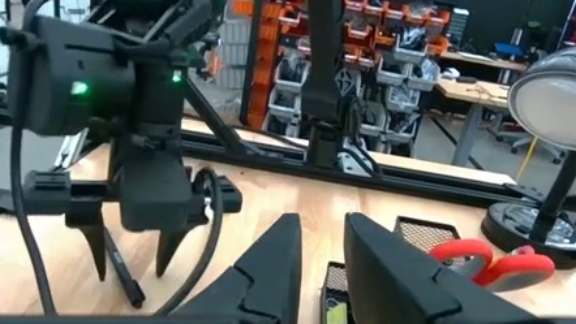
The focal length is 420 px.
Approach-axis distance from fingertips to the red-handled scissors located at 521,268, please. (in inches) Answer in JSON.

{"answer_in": 3.9}

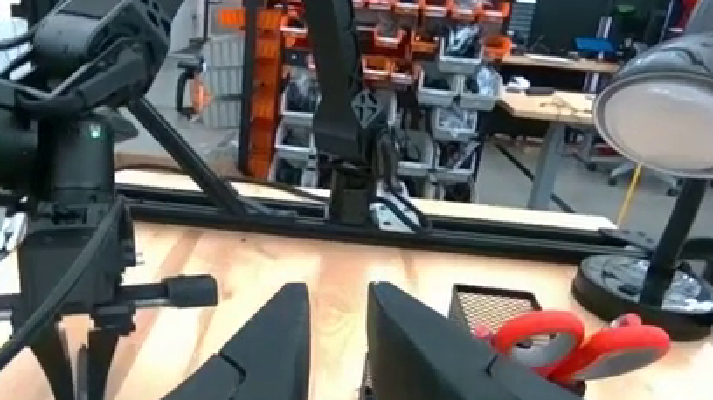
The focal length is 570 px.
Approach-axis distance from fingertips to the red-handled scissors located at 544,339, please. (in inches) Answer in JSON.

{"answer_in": 5.1}

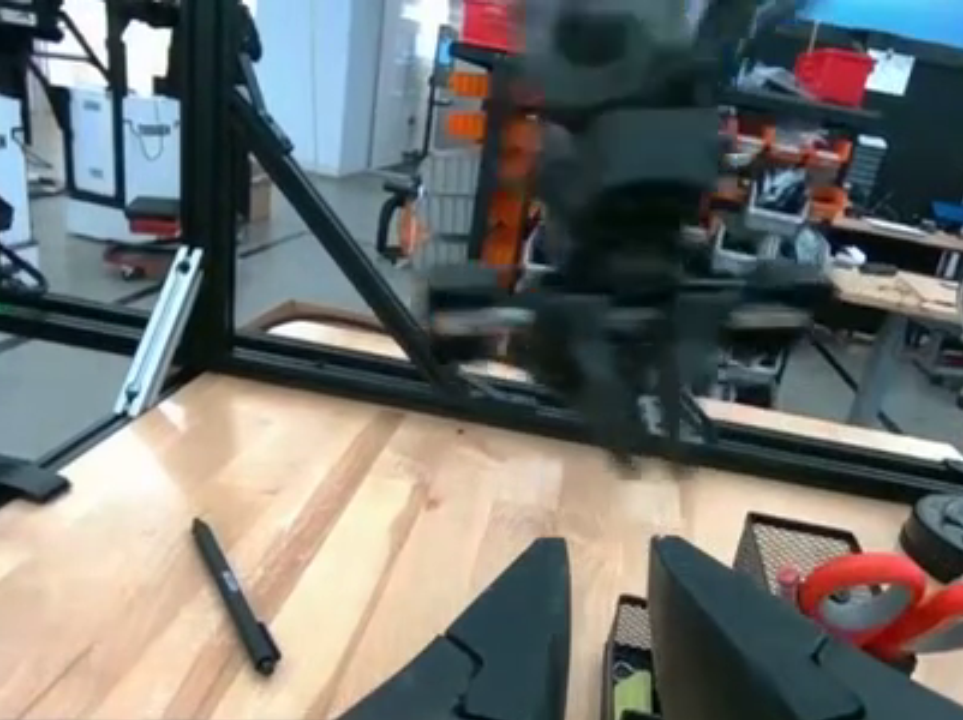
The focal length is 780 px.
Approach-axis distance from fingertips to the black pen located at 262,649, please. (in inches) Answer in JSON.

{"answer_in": 8.3}

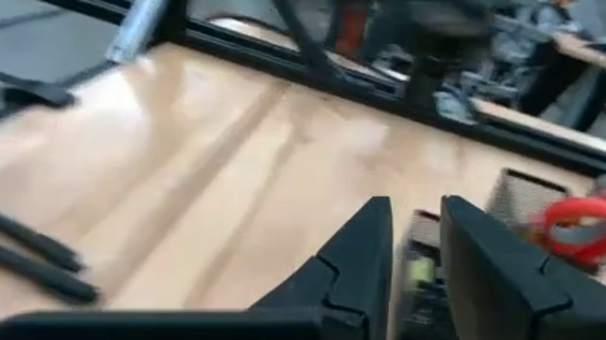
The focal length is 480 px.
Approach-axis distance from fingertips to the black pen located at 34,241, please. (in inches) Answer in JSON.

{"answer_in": 6.2}

